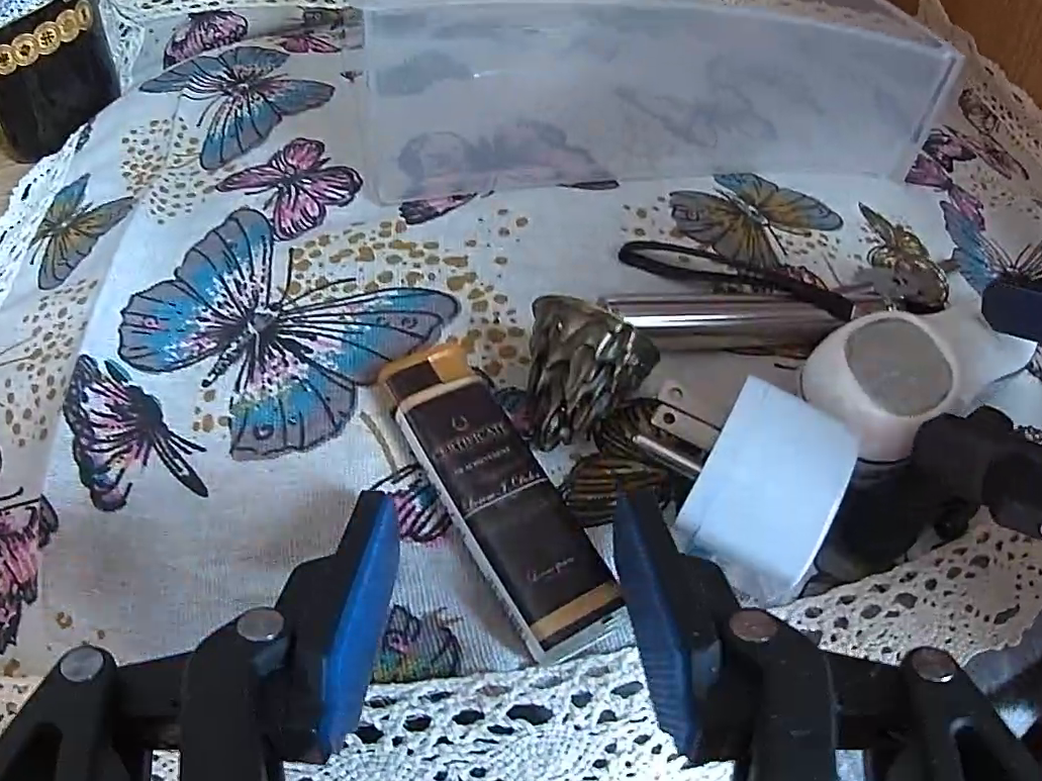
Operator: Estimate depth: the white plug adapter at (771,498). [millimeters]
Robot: 109 millimeters.
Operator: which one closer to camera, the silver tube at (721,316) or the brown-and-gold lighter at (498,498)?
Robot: The brown-and-gold lighter.
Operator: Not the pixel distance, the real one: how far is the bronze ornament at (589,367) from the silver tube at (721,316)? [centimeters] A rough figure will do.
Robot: 5 centimeters.
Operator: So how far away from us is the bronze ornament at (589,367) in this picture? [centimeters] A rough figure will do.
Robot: 14 centimeters.
